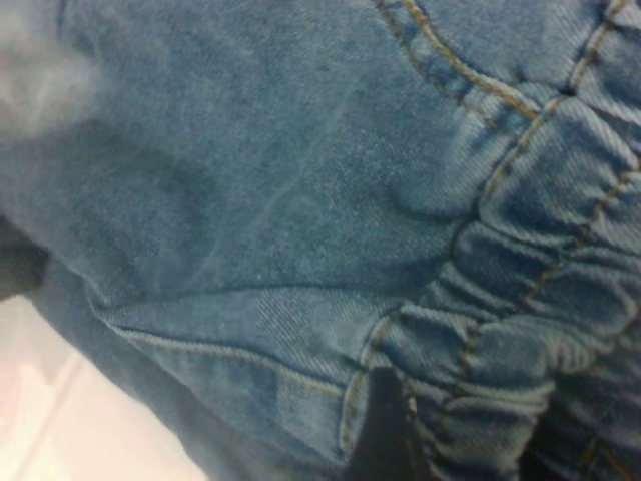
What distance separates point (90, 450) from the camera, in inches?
Point (90, 450) sits about 9.7 inches away.

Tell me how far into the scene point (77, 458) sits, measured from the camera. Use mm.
I'd say 249 millimetres.

